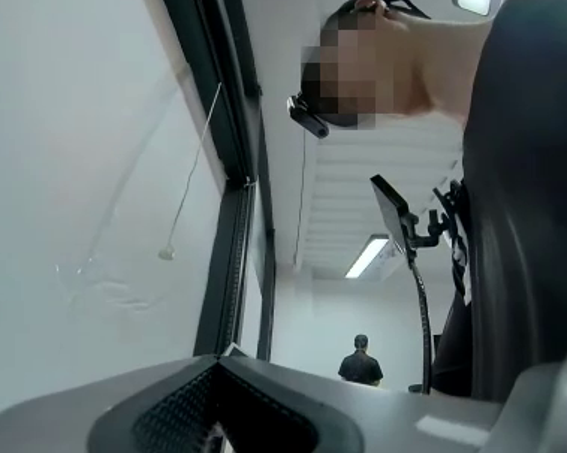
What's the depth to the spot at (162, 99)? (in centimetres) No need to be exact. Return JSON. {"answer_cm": 37}
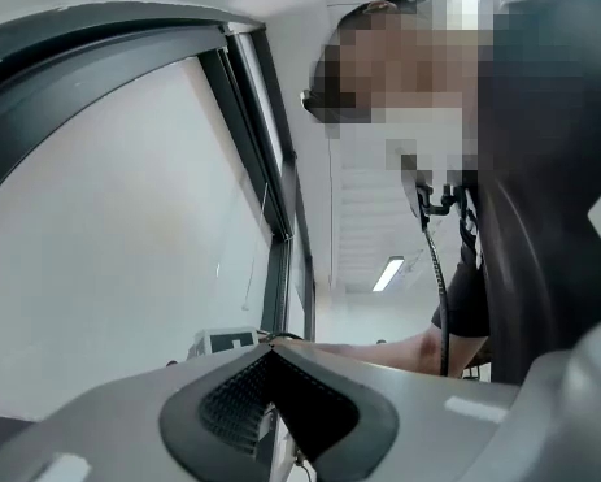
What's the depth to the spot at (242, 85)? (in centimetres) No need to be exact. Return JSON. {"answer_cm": 45}
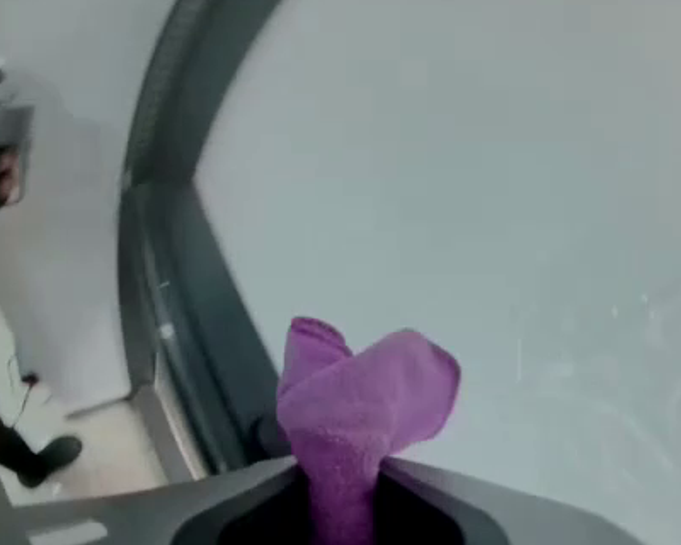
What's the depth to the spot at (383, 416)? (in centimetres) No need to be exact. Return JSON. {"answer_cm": 8}
